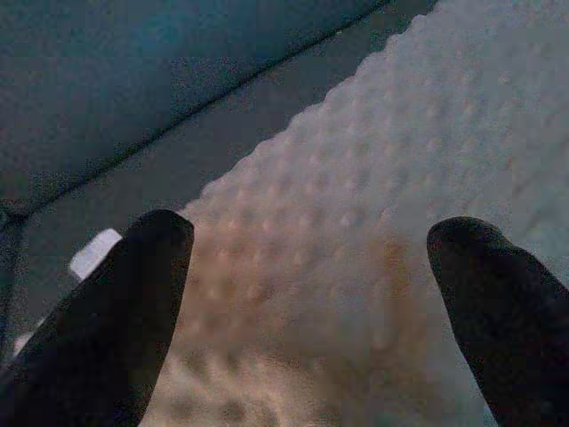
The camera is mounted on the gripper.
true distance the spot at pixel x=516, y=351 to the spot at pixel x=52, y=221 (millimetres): 388
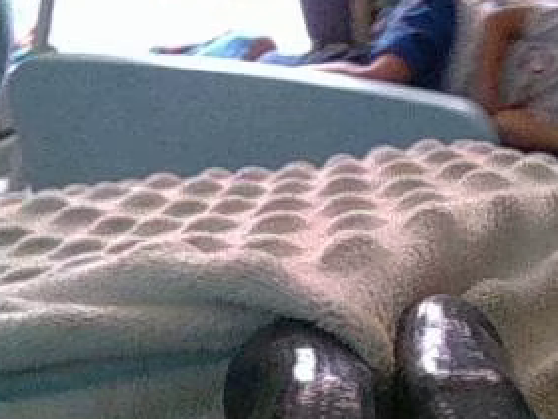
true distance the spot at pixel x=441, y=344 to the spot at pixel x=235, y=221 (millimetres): 82
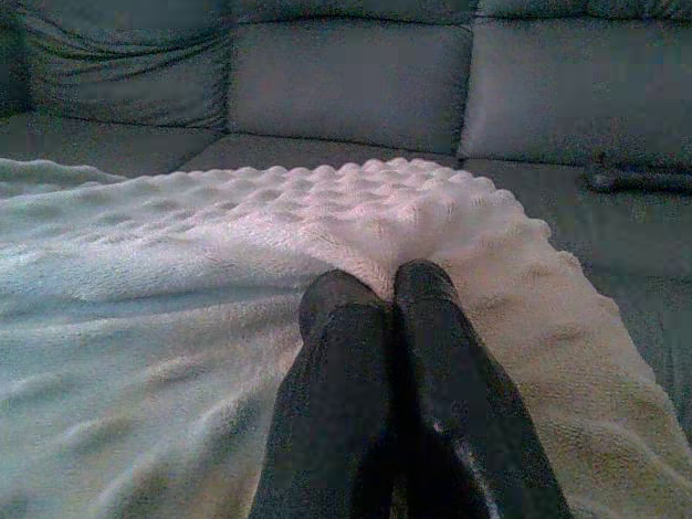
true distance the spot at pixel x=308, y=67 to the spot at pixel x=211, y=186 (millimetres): 853
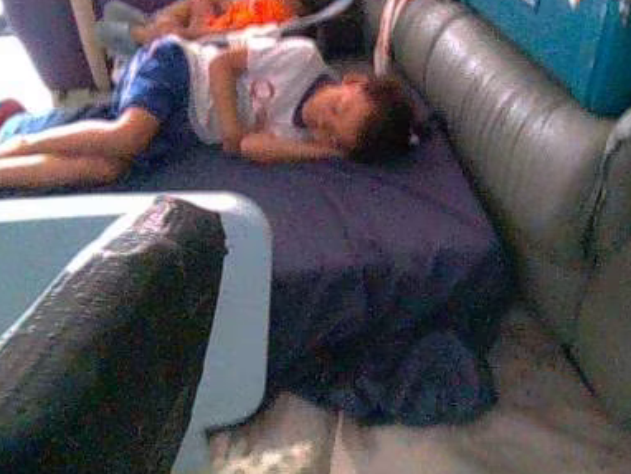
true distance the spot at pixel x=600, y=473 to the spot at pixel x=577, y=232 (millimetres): 368
